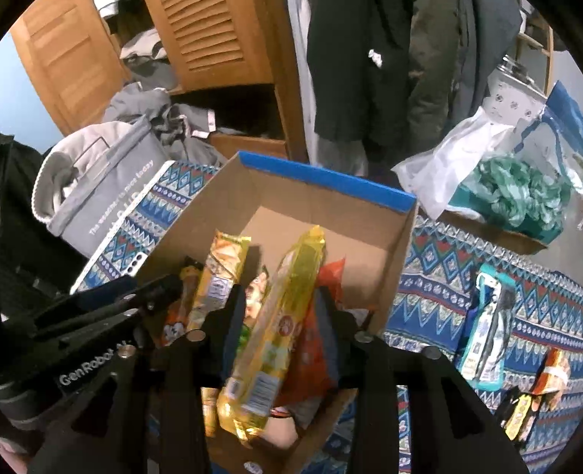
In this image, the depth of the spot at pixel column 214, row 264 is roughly 23.7 cm.
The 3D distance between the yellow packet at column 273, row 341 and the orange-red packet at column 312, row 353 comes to 3.2 cm.
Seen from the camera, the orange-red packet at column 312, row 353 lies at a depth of 16.9 cm.
